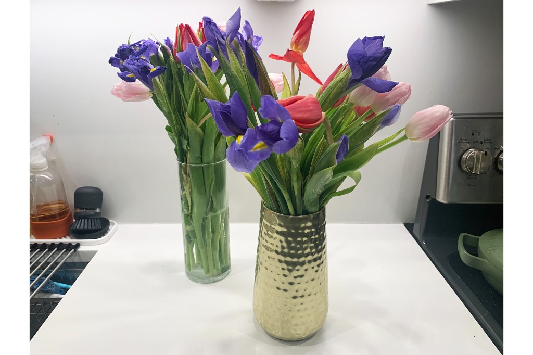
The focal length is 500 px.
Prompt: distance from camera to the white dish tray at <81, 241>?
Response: roughly 1152 mm

